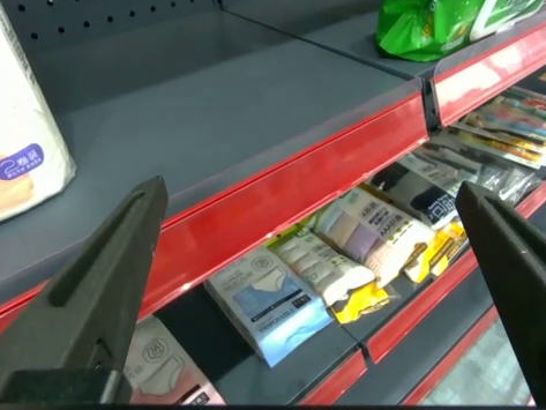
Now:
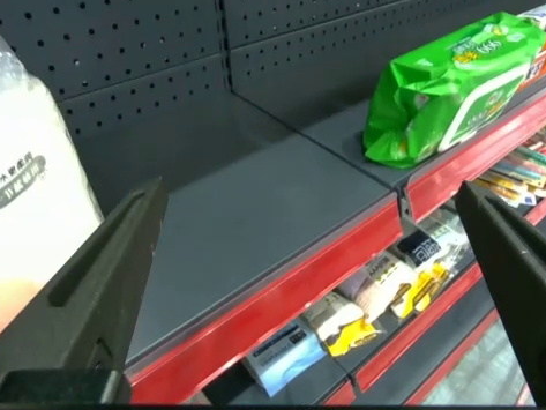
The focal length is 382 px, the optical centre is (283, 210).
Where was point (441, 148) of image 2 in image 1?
[474, 32]
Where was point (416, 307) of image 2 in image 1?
[432, 271]
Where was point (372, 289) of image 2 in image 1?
[383, 249]
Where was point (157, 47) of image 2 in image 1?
out of view
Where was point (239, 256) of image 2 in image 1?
[222, 143]
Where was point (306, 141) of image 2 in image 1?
[308, 45]
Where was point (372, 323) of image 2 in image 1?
[384, 288]
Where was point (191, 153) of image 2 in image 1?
[170, 58]
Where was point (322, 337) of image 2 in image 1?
[329, 302]
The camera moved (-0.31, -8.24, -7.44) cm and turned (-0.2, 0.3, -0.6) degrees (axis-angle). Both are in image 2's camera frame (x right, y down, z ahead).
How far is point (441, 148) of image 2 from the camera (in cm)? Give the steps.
In image 1: (474, 32)
Lens distortion: small
Corrected for the turn = (474, 32) rotated by (0.2, -0.3, 0.6) degrees = (474, 33)
Disparity in y = 33 - 148 = -115 px
Pixels from centre = 33 - 210 = -177 px
Depth = (focal length · move down - pixels from centre · move ahead) / disparity = (382 · (-8.24) - (-177) · (-7.44)) / (-115) = (-3147.68 - 1316.88) / (-115) = -4464.56 / (-115) = 38.8 cm
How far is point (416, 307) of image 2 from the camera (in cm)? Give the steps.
In image 1: (432, 271)
Lens distortion: small
Corrected for the turn = (432, 271) rotated by (0.2, -0.3, 0.6) degrees = (429, 271)
Disparity in y = 271 - 307 = -36 px
Pixels from centre = 271 - 210 = 61 px
Depth = (focal length · move down - pixels from centre · move ahead) / disparity = (382 · (-8.24) - 61 · (-7.44)) / (-36) = (-3147.68 - (-453.84)) / (-36) = -2693.84 / (-36) = 74.8 cm
